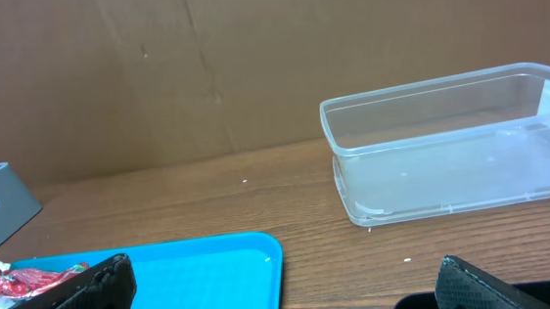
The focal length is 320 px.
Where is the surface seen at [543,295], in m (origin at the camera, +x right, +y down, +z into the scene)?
(0.191, 0.101, 0.218)

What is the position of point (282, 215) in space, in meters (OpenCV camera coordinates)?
(0.010, 0.083, 0.430)

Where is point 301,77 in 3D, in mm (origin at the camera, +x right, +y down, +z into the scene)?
(49, -139, 576)

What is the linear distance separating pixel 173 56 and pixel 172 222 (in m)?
0.29

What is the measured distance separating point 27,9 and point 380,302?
2.287ft

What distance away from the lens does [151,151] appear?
66.8 cm

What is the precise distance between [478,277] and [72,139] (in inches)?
29.85

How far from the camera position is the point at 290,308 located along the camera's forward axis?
0.30 meters

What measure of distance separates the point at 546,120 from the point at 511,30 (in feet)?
1.01

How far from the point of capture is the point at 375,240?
35.1cm

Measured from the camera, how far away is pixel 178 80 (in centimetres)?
59.3

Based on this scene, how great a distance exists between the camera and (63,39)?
0.57 meters

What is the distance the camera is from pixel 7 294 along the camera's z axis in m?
0.35

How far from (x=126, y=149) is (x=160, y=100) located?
142 millimetres

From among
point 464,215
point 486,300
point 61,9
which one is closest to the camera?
point 486,300

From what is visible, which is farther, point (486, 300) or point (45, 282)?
point (45, 282)

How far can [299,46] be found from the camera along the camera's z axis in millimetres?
551

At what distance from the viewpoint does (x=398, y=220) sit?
36.4 cm

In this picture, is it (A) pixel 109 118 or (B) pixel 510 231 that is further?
(A) pixel 109 118

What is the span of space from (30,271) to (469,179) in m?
0.53

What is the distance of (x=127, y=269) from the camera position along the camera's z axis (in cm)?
9.3

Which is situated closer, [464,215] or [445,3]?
[464,215]

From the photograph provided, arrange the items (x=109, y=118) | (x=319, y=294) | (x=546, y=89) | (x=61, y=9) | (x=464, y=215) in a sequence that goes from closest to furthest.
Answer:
(x=319, y=294), (x=464, y=215), (x=546, y=89), (x=61, y=9), (x=109, y=118)
